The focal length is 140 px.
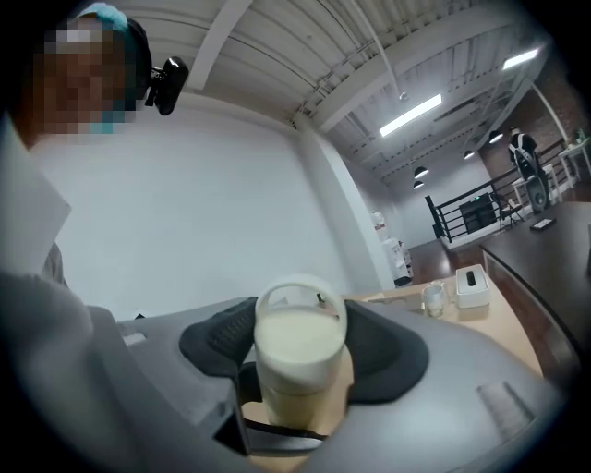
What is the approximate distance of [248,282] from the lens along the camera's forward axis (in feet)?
2.297

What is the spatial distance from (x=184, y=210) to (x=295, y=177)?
1008 mm

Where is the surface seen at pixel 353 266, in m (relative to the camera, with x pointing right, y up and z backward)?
(0.540, -0.352, -1.357)

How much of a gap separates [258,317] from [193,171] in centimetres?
95.4

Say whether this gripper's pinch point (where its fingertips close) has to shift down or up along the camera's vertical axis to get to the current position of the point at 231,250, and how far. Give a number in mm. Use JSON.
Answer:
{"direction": "down", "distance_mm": 47}

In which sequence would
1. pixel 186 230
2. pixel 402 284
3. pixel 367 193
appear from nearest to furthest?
pixel 186 230 < pixel 402 284 < pixel 367 193

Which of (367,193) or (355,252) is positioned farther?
(367,193)

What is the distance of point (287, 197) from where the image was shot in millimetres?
1137

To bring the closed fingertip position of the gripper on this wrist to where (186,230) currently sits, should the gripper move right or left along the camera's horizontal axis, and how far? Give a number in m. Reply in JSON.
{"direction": "left", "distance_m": 0.551}

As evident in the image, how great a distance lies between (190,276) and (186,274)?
0.74 inches

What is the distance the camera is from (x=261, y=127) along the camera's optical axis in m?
1.263

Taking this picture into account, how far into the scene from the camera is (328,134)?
221.6cm

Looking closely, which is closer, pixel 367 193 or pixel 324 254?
pixel 324 254

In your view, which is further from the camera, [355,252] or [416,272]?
[416,272]

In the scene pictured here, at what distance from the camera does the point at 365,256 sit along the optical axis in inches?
50.79

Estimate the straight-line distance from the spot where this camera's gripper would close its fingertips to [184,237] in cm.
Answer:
71.3

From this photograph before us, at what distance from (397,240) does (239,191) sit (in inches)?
83.95

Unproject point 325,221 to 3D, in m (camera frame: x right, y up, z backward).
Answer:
(0.250, 0.109, -1.377)

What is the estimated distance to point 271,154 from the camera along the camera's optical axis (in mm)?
1197

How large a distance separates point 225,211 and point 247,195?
20.3cm

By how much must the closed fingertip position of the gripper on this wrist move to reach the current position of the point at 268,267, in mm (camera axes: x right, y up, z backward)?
(-186, -158, -702)

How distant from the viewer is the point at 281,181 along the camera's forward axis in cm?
115.6

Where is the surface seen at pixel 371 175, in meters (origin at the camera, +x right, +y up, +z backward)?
(2.226, 1.760, -3.925)

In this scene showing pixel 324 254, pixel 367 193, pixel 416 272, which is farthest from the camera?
pixel 367 193

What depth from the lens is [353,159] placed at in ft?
10.140

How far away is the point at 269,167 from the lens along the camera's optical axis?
3.672 ft

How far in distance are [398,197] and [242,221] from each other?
19.302ft
